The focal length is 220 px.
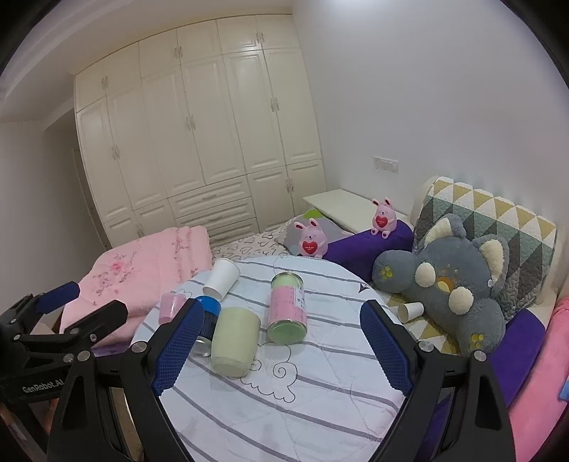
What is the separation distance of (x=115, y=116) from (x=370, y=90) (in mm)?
2158

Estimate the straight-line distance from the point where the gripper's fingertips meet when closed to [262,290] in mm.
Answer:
382

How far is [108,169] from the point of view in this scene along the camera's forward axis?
1.539 metres

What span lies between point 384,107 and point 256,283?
4.252ft

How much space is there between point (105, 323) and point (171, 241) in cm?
140.5

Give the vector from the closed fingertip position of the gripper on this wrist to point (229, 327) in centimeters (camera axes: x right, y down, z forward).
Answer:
(-8.3, 9.8, 19.9)

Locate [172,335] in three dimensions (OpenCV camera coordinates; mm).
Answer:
(-47, 40, 81)

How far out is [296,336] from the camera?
0.343 meters

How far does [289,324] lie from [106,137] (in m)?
2.276

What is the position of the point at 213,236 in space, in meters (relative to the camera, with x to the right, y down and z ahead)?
(-0.665, -0.073, 2.123)

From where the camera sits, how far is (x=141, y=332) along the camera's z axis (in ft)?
1.368

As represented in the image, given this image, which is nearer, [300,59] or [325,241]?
[325,241]

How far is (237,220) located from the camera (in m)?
2.141

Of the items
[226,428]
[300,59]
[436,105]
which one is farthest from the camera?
[300,59]

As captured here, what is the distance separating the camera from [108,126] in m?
1.363

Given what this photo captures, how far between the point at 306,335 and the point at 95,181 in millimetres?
2328

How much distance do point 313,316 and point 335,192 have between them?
1656mm

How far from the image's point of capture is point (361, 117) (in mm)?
1310

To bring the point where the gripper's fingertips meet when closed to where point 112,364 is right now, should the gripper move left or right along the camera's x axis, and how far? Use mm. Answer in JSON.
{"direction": "left", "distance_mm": 68}

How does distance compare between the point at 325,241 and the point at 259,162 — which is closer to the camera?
the point at 325,241

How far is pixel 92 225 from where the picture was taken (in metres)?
2.573

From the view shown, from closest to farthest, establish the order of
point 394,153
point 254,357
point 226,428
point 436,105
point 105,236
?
point 226,428, point 254,357, point 436,105, point 394,153, point 105,236

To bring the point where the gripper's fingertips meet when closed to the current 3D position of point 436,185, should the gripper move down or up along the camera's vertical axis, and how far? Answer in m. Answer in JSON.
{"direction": "up", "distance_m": 0.305}

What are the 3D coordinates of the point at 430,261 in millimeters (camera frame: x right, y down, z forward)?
(553, 63, 671)

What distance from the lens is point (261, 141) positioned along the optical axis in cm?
190.4

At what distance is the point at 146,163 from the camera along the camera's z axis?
5.443 ft

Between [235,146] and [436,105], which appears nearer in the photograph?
[436,105]
